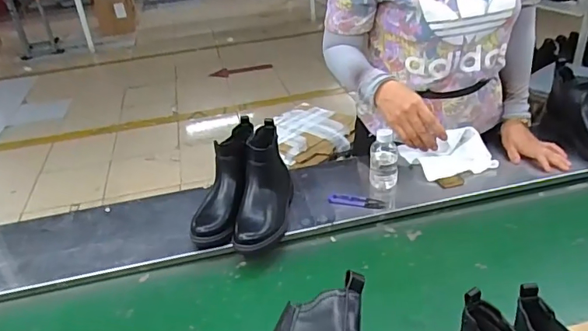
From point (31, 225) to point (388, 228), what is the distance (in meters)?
0.788

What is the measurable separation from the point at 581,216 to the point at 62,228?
3.573ft

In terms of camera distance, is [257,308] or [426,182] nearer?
[257,308]

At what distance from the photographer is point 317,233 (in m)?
0.956

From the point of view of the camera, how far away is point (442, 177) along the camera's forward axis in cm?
105.2

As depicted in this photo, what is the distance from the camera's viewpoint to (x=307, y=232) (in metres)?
0.952

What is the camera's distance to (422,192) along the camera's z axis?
3.479 ft

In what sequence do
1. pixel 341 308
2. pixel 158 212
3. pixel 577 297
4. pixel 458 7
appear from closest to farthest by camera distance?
pixel 341 308, pixel 577 297, pixel 458 7, pixel 158 212

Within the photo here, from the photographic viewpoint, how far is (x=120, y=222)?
40.15 inches

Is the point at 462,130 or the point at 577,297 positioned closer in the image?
the point at 577,297

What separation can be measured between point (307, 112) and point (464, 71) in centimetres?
67.8

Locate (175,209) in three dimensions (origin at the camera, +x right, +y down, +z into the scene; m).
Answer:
(-0.264, 0.098, 1.046)

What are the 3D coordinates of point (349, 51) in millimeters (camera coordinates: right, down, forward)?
(122, -250, 1031)

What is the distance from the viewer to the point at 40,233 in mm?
1025

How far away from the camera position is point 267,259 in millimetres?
910

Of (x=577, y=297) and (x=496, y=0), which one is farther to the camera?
(x=496, y=0)

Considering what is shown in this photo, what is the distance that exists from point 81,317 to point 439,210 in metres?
0.720

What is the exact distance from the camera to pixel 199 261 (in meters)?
0.934

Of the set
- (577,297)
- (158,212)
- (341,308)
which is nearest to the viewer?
(341,308)

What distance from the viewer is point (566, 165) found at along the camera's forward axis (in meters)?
1.049

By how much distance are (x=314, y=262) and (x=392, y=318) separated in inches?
7.34

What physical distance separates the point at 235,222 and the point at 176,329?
0.225m

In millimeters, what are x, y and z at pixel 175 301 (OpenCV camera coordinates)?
(-211, 241, 835)
